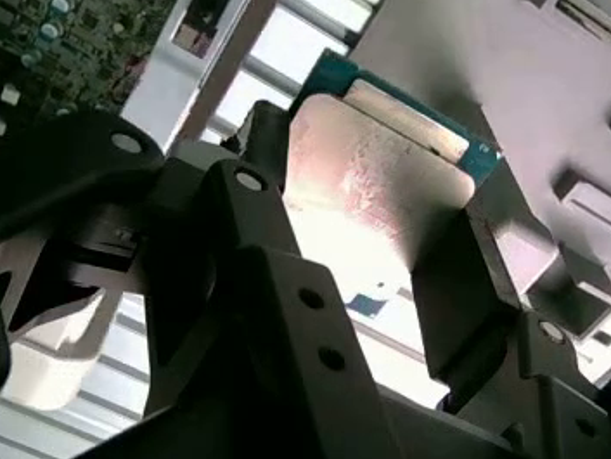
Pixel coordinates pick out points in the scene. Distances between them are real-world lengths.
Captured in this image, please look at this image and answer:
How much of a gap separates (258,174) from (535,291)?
0.351m

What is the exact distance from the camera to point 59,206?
0.308ft

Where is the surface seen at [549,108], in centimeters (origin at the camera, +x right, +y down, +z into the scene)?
(13.3, -6.6, 37.1)

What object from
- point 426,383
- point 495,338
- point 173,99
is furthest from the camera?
point 426,383

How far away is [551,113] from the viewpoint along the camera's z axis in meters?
0.373

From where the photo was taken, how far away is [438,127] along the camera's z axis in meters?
0.146

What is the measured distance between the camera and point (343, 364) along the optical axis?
8.1cm

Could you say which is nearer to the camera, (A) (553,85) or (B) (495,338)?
(B) (495,338)

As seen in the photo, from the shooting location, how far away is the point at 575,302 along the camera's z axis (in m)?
0.418

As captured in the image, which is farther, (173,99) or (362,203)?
(173,99)

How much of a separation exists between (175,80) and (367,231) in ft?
0.275

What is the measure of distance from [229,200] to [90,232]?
2.2 cm

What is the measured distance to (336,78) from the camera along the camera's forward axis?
0.141 m

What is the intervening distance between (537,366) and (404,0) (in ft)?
0.896

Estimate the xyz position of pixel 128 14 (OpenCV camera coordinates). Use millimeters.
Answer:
(-87, -106, 338)

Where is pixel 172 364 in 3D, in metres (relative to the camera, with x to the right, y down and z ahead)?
(-0.020, 0.020, 0.103)

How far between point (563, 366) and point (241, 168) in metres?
0.064

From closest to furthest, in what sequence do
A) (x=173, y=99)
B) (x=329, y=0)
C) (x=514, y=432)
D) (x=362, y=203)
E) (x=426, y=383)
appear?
1. (x=514, y=432)
2. (x=362, y=203)
3. (x=173, y=99)
4. (x=329, y=0)
5. (x=426, y=383)

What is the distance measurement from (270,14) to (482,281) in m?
0.246

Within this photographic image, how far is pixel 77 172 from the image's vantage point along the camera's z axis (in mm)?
98

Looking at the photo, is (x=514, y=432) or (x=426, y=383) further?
(x=426, y=383)

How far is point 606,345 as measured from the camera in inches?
18.28

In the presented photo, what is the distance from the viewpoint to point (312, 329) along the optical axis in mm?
83
